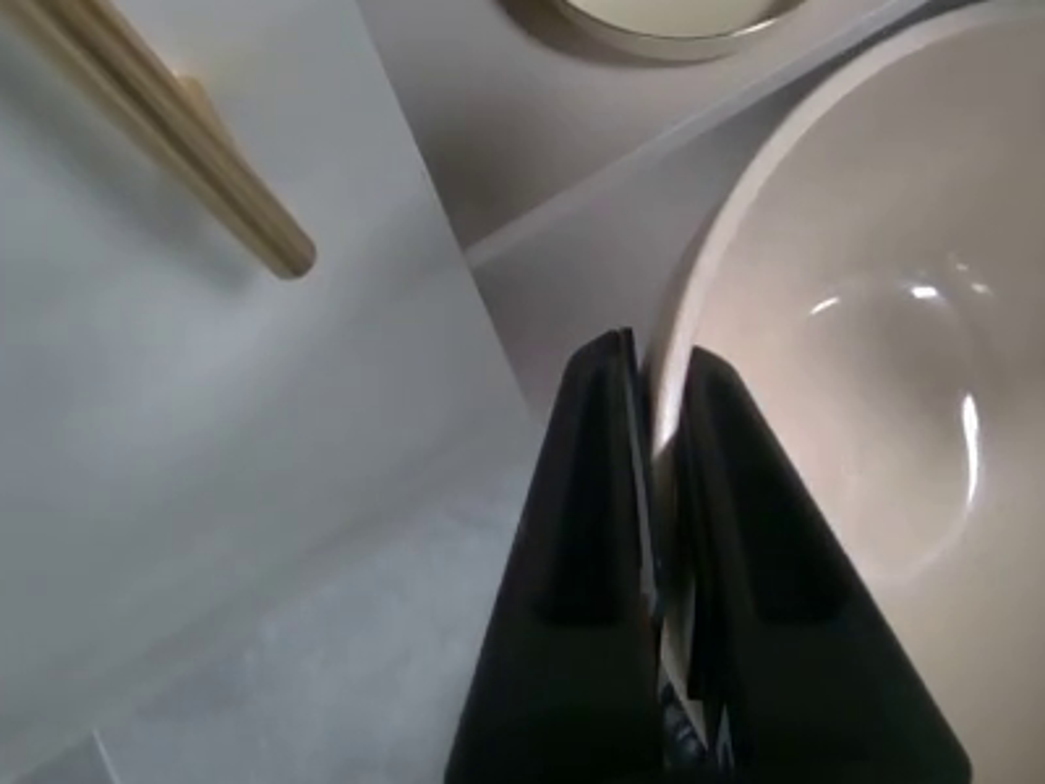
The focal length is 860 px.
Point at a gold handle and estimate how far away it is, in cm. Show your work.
Pixel: (139, 84)
Opposite edges: (104, 108), (155, 55)
Span in pixels = √((155 - 104)² + (108 - 55)²) = 74 px
Physical span ≈ 1.1 cm
Depth = focal length × physical span / span in pixels = 860 × 1.1 / 74 = 12.8 cm
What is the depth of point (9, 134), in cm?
15.2
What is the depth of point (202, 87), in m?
0.17
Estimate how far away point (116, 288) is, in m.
0.21
